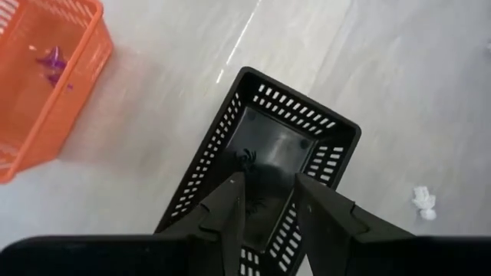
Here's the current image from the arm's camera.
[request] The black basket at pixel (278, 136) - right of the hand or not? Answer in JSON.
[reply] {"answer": true}
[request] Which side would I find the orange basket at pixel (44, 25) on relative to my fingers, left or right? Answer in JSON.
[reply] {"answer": "left"}
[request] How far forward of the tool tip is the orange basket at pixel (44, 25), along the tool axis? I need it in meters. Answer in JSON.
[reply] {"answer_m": 0.163}
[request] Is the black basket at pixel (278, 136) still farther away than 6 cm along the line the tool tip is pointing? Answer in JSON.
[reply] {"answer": true}
